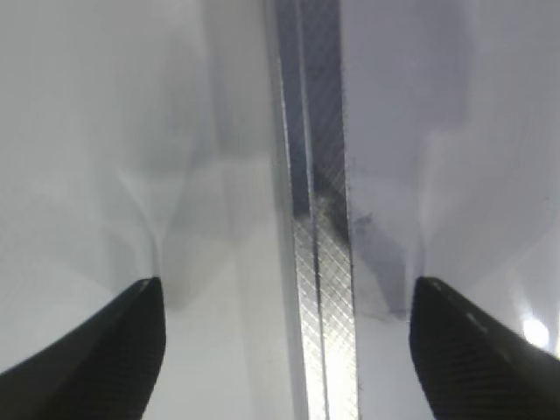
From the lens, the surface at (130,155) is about 4.9 inches away.
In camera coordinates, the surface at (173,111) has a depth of 4.8 inches.
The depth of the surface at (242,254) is 5.3 inches.
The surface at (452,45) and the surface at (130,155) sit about 3.8 inches from each other.
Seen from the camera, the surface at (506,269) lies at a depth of 5.6 inches.
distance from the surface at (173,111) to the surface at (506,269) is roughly 4.6 inches
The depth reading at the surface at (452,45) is 4.8 inches.
